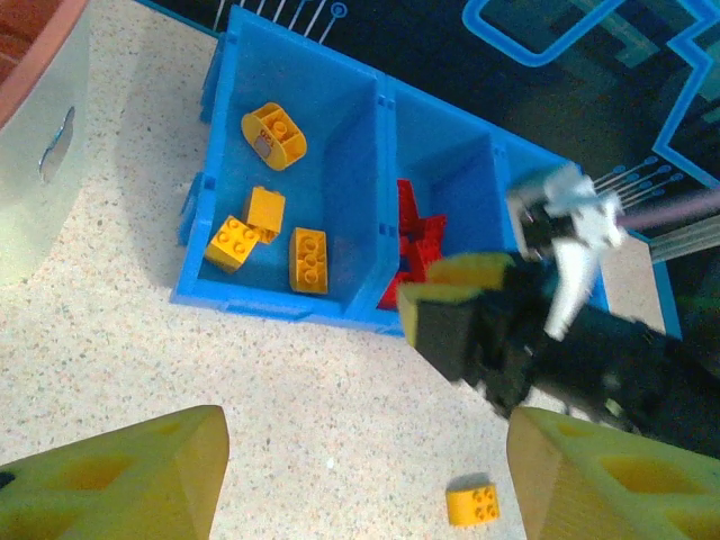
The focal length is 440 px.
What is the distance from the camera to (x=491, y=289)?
248mm

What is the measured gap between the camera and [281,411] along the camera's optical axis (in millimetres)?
392

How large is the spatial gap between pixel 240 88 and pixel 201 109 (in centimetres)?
5.4

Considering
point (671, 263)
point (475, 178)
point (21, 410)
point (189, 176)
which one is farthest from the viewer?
point (671, 263)

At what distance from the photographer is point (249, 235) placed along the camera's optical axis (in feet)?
1.250

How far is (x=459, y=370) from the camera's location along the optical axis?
26.2 cm

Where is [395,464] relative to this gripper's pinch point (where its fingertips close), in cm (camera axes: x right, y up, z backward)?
(3.4, -15.9, -33.9)

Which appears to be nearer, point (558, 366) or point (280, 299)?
point (558, 366)

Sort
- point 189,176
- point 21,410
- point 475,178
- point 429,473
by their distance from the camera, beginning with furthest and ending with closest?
1. point 475,178
2. point 429,473
3. point 189,176
4. point 21,410

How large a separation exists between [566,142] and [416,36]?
290mm

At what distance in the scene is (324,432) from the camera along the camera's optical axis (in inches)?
15.97

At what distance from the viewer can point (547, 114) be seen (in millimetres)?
590

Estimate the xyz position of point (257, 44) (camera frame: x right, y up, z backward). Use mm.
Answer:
(-88, 192, -371)

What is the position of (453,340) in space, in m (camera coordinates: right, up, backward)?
(0.055, -0.041, -0.255)

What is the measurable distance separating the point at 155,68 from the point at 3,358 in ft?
0.970

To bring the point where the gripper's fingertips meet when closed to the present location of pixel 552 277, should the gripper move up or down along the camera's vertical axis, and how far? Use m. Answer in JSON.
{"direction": "up", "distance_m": 0.030}

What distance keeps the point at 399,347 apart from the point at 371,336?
36mm

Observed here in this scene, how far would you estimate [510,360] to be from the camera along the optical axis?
8.90 inches

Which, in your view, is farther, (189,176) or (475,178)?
(475,178)

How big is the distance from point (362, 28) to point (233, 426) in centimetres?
43.4

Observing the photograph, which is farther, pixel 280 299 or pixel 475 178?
pixel 475 178

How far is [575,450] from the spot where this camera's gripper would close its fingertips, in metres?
0.041

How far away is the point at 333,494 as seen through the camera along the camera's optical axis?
392 millimetres

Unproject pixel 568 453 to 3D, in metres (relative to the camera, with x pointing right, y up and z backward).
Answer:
(0.033, -0.029, -0.068)

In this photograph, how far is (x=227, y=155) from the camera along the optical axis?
1.432ft

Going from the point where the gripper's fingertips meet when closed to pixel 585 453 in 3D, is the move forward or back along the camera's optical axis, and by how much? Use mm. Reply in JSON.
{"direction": "back", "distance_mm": 25}

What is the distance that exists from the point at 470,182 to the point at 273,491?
38.6 centimetres
